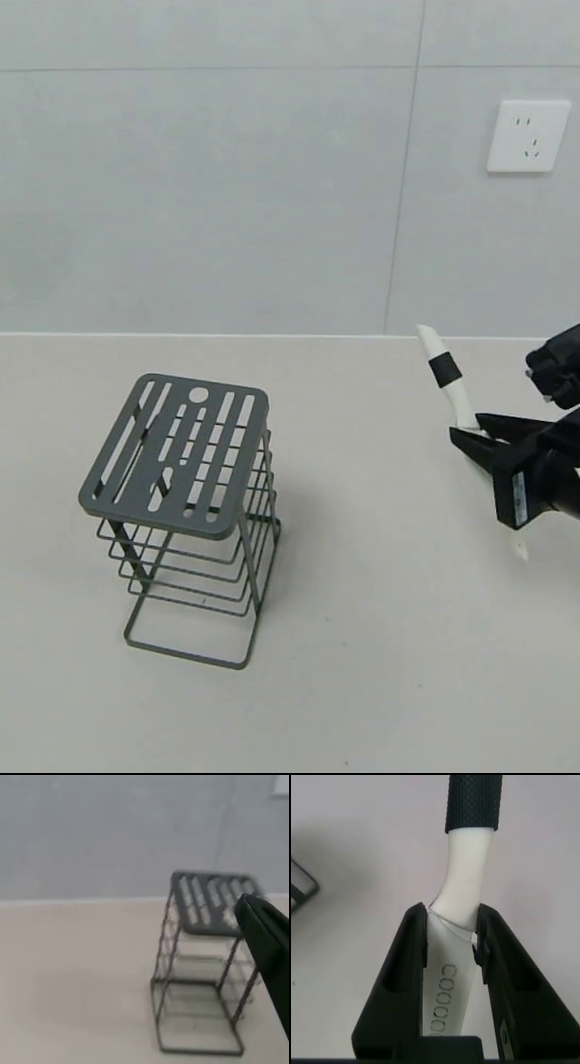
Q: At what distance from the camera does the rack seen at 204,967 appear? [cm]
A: about 64.9 cm
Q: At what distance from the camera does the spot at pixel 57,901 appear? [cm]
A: about 82.5 cm
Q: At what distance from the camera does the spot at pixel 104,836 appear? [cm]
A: about 78.8 cm
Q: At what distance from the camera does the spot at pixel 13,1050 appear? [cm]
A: about 41.7 cm
